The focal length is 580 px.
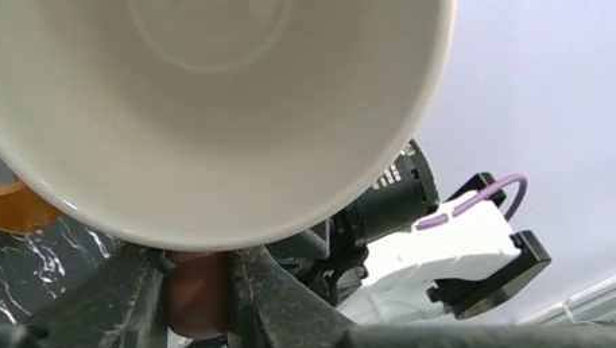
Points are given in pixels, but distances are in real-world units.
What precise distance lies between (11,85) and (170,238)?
0.04 meters

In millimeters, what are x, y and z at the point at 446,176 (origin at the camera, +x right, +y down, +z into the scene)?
(193, 2, 879)

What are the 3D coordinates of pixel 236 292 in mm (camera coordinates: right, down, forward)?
(-12, 19, 97)

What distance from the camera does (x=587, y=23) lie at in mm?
827

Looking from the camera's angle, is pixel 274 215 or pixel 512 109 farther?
pixel 512 109

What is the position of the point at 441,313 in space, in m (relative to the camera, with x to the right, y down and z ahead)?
(0.120, 0.129, 0.573)

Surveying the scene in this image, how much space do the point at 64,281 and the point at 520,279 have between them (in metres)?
0.46

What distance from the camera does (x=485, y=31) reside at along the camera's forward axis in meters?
0.82

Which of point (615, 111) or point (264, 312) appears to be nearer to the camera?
point (264, 312)

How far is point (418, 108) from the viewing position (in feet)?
0.35

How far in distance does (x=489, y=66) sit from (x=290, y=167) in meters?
0.77

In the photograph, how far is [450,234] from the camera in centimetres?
48.3

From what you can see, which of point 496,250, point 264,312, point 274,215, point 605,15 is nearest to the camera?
point 264,312

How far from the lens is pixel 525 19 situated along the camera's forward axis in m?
0.82

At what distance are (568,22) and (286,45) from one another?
78.3cm

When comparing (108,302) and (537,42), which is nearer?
(108,302)

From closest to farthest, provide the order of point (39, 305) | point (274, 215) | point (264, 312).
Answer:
point (264, 312) < point (274, 215) < point (39, 305)

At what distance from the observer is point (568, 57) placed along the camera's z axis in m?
0.84

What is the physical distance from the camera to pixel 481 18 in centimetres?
81.7

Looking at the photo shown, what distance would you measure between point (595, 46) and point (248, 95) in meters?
0.81

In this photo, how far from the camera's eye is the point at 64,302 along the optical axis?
0.08m

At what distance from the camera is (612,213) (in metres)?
0.91

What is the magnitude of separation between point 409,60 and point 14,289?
0.54 m
